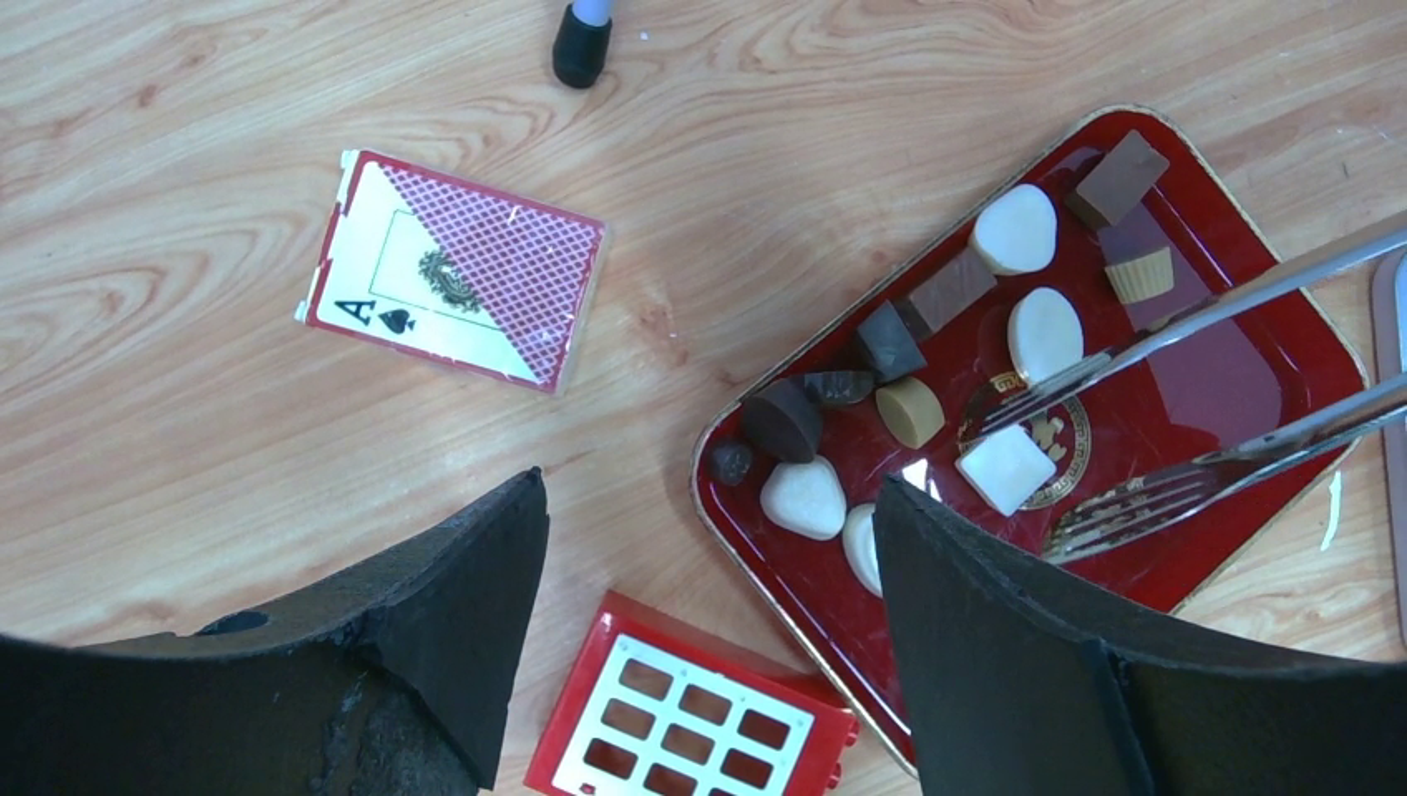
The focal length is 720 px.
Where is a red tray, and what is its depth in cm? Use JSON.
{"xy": [1268, 365], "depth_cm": 29.6}
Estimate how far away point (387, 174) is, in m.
0.250
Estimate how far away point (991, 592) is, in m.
0.089
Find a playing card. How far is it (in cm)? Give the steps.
Pixel: (457, 272)
Opposite edges: (328, 234), (584, 311)
Apparent size = sqrt((584 - 328)**2 + (311 - 234)**2) = 267 px
Physical size ~ 9.2 cm
Distance from the camera = focal length * physical size / apparent size = 720 * 9.2 / 267 = 24.8 cm
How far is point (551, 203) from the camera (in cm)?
27.5
